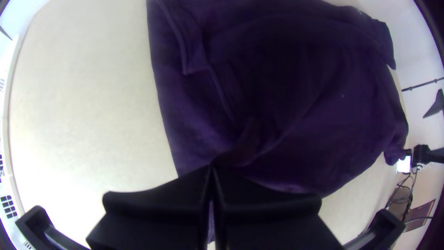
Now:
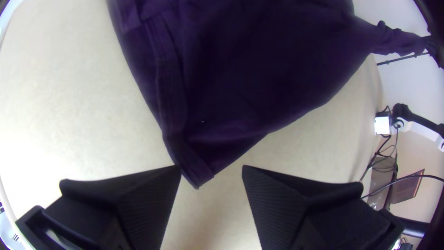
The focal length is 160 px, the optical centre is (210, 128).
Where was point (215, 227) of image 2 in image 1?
out of view
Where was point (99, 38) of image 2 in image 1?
[150, 89]
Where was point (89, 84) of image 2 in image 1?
[143, 150]
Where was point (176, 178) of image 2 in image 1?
on the gripper
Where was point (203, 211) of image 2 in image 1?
out of view
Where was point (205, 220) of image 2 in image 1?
out of view
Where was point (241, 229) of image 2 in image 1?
out of view
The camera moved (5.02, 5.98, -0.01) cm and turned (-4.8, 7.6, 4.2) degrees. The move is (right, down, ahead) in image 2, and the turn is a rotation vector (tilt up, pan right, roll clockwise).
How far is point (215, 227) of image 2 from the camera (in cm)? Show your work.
In image 1: out of view, so can't triangulate
Depth by eye ≈ 16.0 cm
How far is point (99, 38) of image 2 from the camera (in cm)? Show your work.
In image 1: (150, 89)
Lens distortion: too large to triangulate
Depth by eye ≈ 12.7 cm
